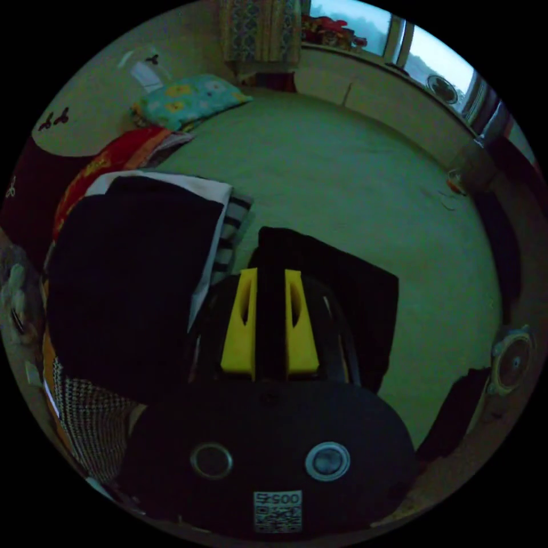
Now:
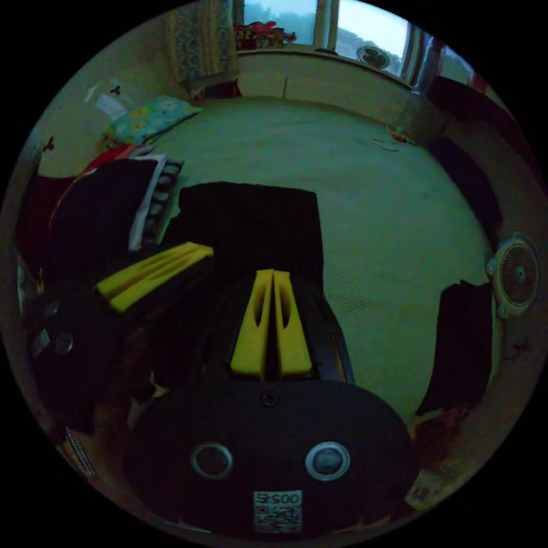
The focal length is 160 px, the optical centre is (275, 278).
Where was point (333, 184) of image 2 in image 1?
[409, 271]
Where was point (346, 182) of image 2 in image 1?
[418, 269]
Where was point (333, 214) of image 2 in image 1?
[403, 314]
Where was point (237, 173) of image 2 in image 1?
[318, 231]
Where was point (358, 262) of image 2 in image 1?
[407, 366]
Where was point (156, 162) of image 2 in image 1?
[221, 204]
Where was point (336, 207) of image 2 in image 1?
[407, 305]
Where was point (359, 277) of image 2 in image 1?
[404, 378]
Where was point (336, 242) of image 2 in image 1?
[398, 347]
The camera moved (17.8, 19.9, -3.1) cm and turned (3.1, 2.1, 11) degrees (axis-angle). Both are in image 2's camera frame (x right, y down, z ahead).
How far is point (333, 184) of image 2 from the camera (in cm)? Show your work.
In image 1: (409, 271)
Lens distortion: too large to triangulate
Depth: about 39.3 cm
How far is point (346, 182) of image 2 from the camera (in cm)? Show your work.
In image 1: (418, 269)
Lens distortion: too large to triangulate
Depth: about 39.9 cm
